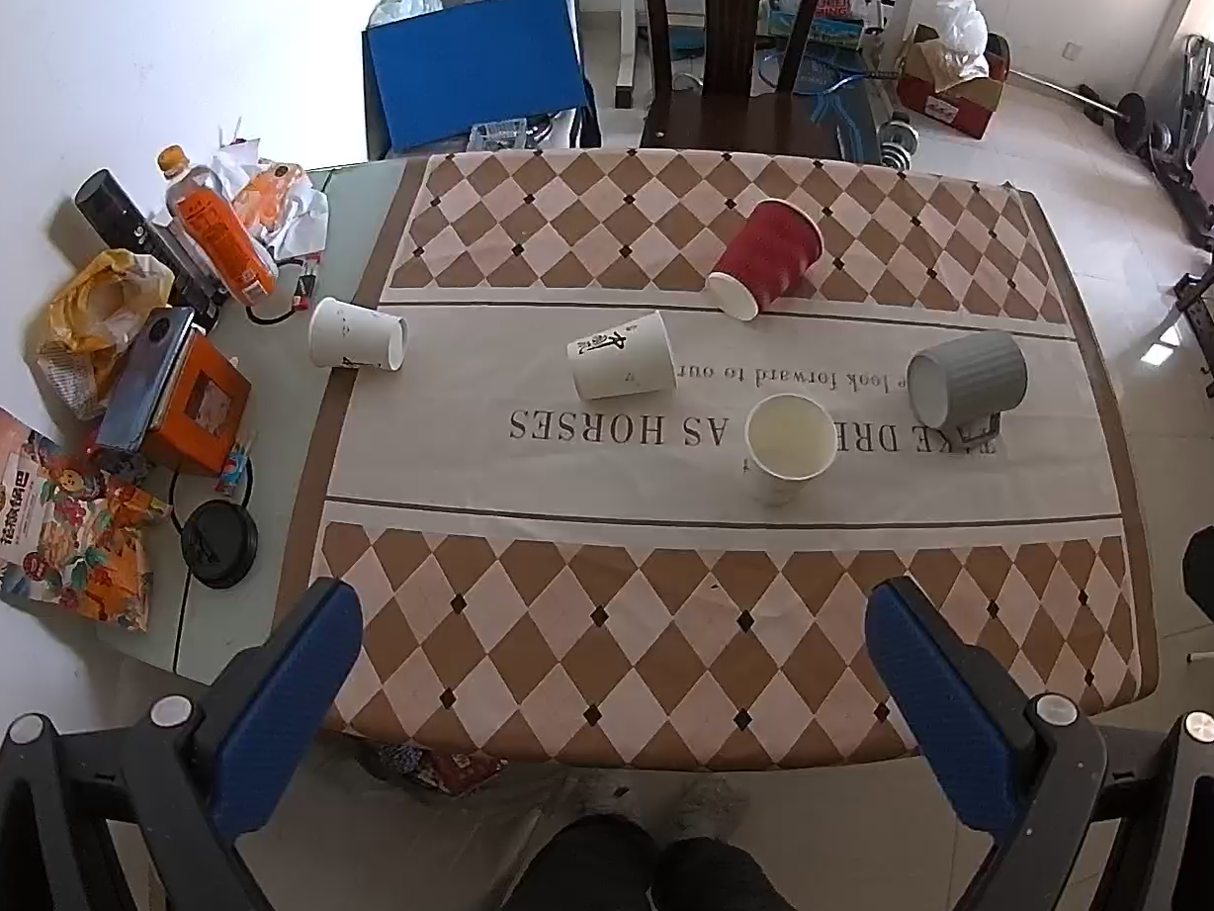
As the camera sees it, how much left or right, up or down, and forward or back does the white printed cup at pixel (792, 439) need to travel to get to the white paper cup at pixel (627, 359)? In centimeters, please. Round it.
13 centimetres left, 7 centimetres up and 6 centimetres forward
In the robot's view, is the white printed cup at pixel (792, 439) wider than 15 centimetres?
nope
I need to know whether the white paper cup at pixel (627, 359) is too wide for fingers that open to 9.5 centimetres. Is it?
nope
